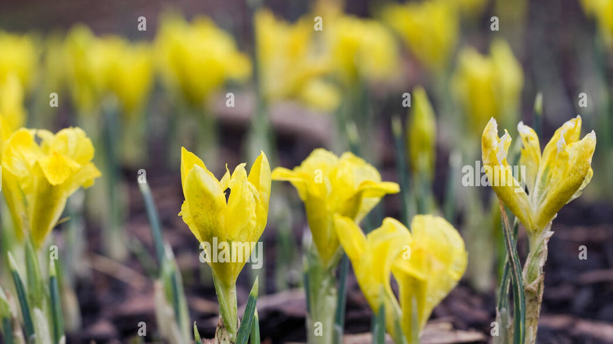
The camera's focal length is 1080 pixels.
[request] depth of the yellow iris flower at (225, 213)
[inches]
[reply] Close to 13.5 inches.
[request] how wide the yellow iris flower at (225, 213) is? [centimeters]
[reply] roughly 2.8 centimeters
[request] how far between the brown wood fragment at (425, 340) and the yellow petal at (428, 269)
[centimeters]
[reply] Estimated: 13.1 centimeters.
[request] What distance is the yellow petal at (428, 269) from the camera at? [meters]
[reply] Somewhere near 0.324 meters.
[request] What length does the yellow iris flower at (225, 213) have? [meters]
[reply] I'd guess 0.056 meters.
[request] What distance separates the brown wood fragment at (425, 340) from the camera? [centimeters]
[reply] Somewhere near 45.0 centimeters.
